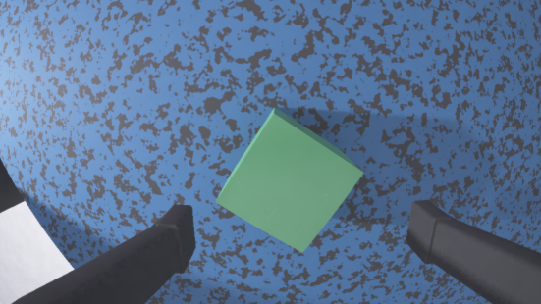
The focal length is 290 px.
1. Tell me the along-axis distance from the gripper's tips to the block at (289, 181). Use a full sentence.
The approach depth from the fingertips to the block at (289, 181) is about 1.3 in.
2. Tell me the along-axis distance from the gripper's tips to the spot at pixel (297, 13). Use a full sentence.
The approach depth from the fingertips to the spot at pixel (297, 13) is about 3.6 in.
